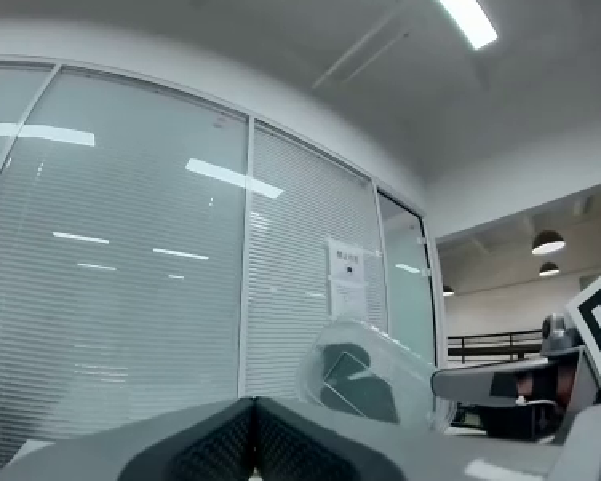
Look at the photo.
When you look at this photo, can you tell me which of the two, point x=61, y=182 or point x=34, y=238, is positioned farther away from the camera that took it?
point x=61, y=182
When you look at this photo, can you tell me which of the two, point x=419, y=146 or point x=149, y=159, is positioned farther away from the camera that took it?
point x=419, y=146
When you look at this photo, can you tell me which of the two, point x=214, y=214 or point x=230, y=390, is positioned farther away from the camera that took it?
point x=214, y=214
